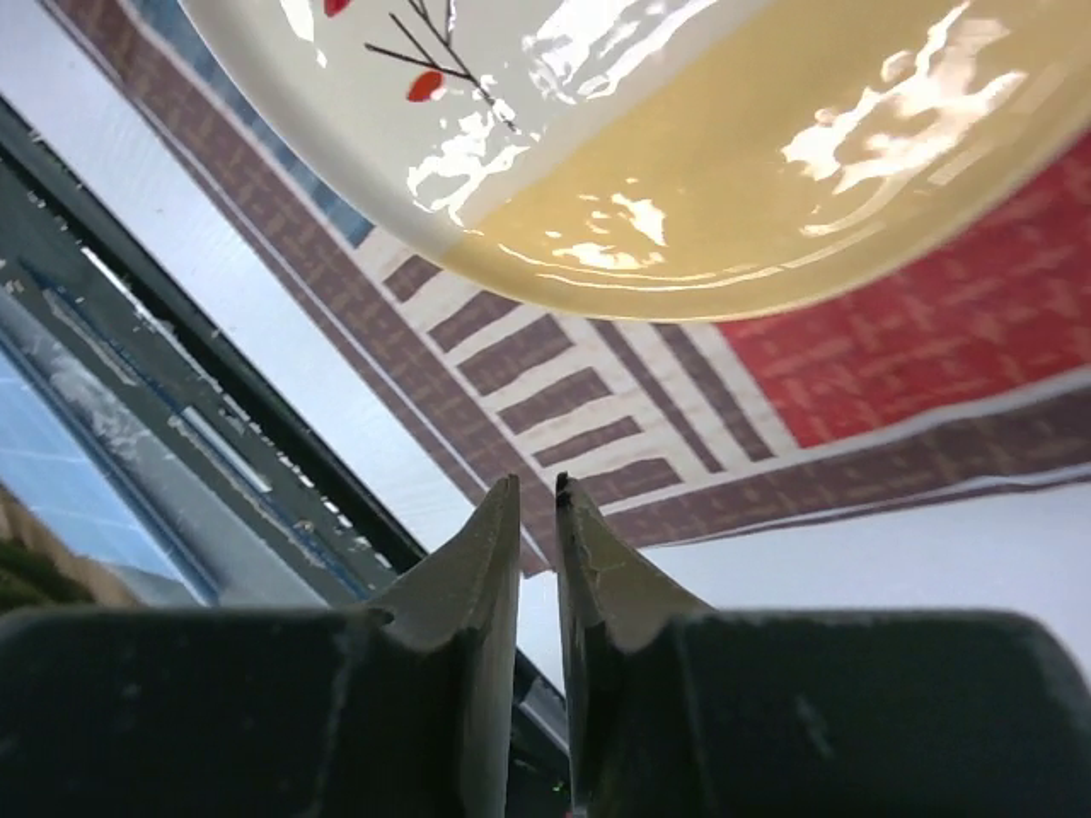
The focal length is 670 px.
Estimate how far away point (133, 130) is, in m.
0.259
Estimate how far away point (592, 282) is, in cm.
19.1
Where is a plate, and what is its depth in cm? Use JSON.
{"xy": [660, 161], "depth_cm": 16.1}
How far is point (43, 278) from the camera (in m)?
0.372
